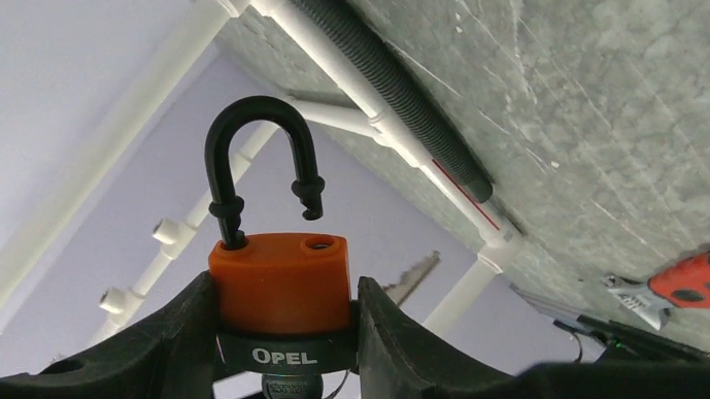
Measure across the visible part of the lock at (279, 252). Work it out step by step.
Physical size ≈ 4.2 cm
Opposite edges: (209, 261), (347, 244)
Size in pixels = √((347 − 209)² + (261 − 244)²) = 139 px
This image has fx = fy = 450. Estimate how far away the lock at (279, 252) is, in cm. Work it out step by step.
Distance from the camera = focal length × physical size / size in pixels = 450 × 4.2 / 139 = 13.6 cm
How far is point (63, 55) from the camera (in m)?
0.525
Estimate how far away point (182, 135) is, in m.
0.855
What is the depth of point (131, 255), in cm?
85.3
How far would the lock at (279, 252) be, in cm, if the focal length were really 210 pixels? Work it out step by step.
Distance from the camera = focal length × physical size / size in pixels = 210 × 4.2 / 139 = 6.3 cm
